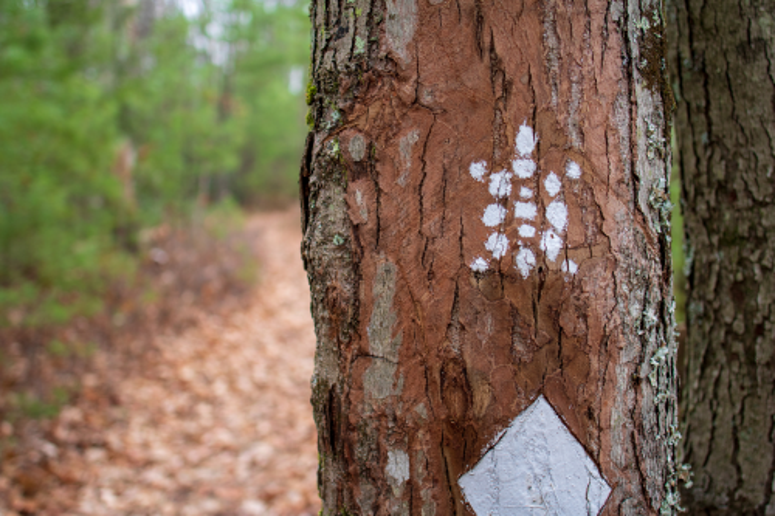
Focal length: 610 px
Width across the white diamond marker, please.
10.8 centimeters

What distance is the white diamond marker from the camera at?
46.8 centimeters

